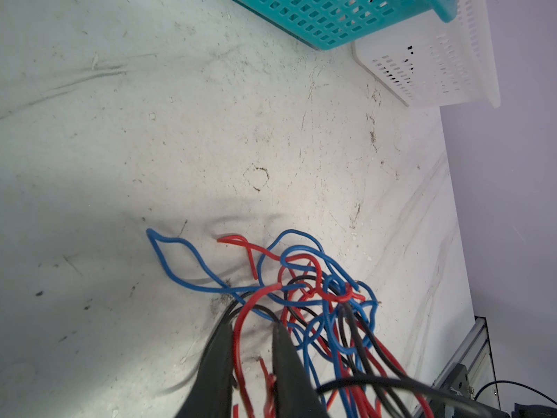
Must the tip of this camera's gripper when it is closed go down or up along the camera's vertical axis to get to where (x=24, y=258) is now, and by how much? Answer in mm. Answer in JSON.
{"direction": "up", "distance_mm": 29}

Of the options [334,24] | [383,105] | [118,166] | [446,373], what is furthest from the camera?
[446,373]

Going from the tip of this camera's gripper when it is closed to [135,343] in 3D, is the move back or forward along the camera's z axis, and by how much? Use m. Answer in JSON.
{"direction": "forward", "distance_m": 0.022}

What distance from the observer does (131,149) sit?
125 mm

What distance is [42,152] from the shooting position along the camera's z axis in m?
0.099

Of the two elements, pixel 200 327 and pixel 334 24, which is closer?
pixel 200 327

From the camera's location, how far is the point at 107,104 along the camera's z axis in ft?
0.391

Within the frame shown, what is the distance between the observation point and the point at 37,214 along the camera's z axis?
0.096 m

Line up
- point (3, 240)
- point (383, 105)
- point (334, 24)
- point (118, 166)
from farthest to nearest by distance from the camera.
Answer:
1. point (383, 105)
2. point (334, 24)
3. point (118, 166)
4. point (3, 240)

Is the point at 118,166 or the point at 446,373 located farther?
the point at 446,373

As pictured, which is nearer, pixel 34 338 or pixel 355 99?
pixel 34 338

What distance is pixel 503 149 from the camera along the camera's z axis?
21.89 inches

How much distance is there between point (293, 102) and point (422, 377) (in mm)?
371

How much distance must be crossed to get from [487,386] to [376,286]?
46.9 cm

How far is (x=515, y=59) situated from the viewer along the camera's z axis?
544 millimetres

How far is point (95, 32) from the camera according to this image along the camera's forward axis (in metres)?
0.119

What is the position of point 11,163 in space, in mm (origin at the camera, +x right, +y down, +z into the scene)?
(-118, -19, 91)

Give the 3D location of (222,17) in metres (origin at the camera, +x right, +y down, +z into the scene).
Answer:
(-0.045, -0.142, 0.181)

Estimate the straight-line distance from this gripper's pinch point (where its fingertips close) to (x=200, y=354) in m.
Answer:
0.067

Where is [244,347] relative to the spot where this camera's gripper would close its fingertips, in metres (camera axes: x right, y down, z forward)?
(-0.014, 0.039, 0.067)

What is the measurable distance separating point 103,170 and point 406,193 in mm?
396

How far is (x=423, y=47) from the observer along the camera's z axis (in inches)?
10.90

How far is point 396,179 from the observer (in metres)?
0.368

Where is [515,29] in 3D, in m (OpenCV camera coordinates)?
(0.491, -0.353, 0.545)

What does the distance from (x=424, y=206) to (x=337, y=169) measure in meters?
0.254

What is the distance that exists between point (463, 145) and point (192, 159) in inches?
26.12

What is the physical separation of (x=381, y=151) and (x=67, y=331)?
36.7 cm
